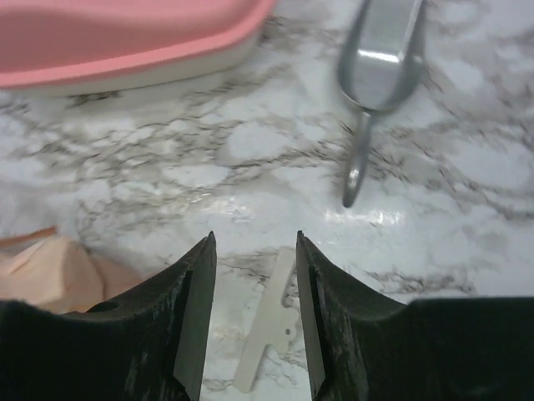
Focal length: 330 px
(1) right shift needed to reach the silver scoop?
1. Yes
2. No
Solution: 1
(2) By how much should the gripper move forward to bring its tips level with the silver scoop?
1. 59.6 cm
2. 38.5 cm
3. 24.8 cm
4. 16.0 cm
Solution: 3
